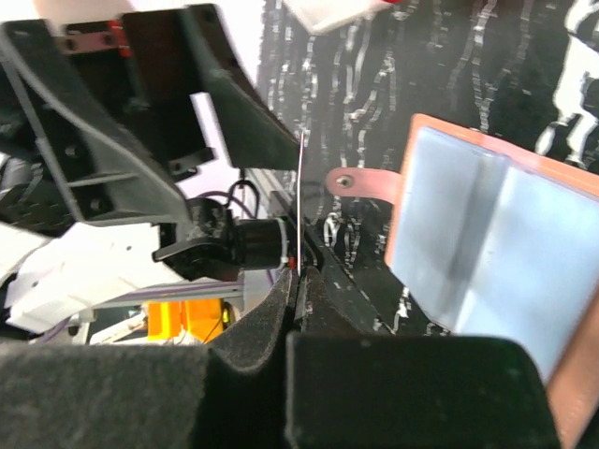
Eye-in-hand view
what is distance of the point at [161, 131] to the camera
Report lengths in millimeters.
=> Its depth is about 252 mm.
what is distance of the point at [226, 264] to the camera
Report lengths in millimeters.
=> Its depth is about 447 mm.
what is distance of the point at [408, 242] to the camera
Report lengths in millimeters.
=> Its depth is about 241 mm.
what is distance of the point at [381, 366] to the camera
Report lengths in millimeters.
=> Its depth is about 32 mm.
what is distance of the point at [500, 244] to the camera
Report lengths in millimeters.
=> Its depth is about 174 mm.
